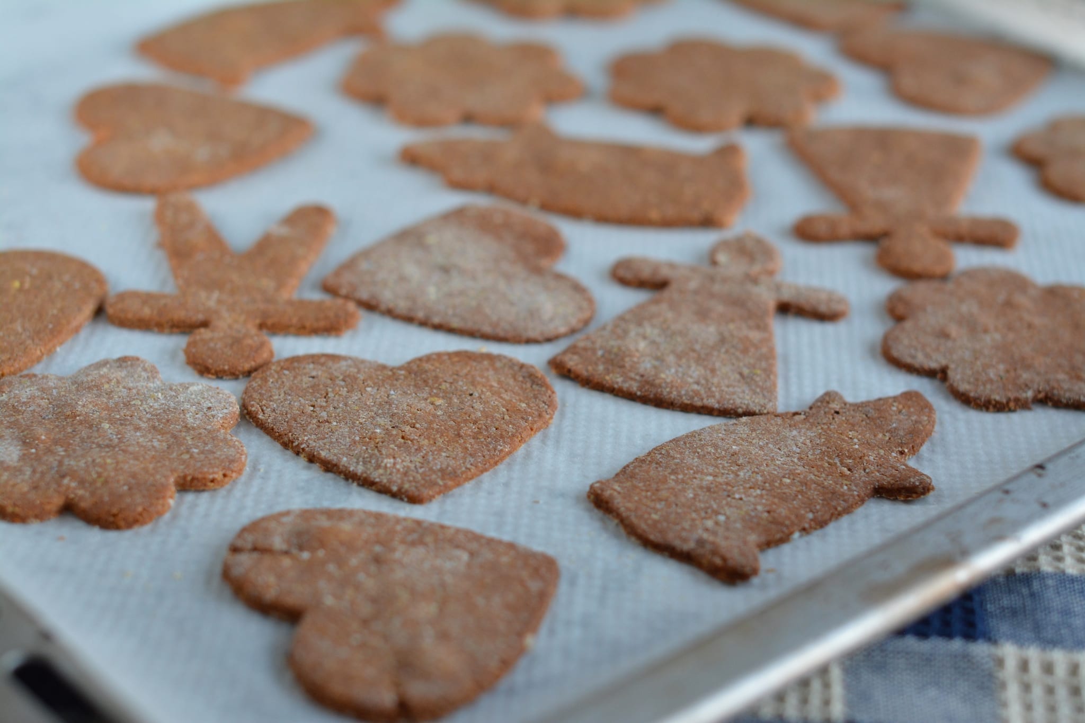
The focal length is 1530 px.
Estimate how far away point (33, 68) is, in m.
0.415
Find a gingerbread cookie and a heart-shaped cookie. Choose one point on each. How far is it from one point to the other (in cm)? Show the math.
Gingerbread cookie: pixel (593, 178), depth ≈ 37.1 cm
Heart-shaped cookie: pixel (401, 416), depth ≈ 29.6 cm
Difference across the image ≈ 6.8 cm
Depth difference = 37.1 − 29.6 = 7.5 cm
Total distance = √(difference across the image² + depth difference²) = √(6.8² + 7.5²) = 10.1 cm
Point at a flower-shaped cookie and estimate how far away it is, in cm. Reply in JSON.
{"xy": [460, 80], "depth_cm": 41.4}
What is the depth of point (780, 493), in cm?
28.3
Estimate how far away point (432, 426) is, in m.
0.295
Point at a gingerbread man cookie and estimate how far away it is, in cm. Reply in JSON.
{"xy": [233, 289], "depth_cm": 32.8}
